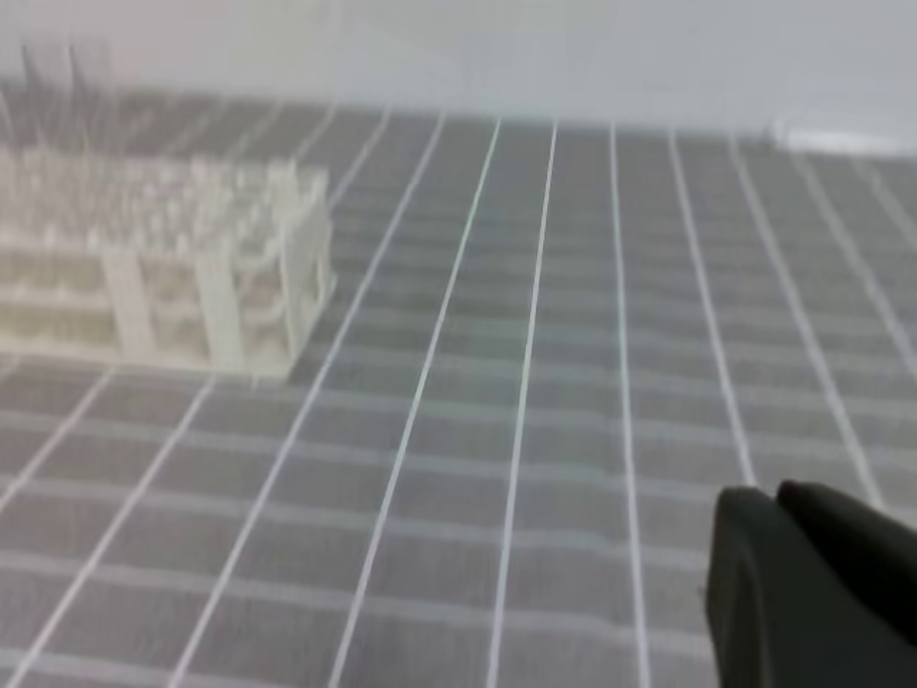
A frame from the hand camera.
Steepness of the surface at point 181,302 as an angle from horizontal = 85 degrees
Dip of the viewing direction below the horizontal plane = 32 degrees
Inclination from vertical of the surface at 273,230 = 89 degrees
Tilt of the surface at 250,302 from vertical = 0 degrees
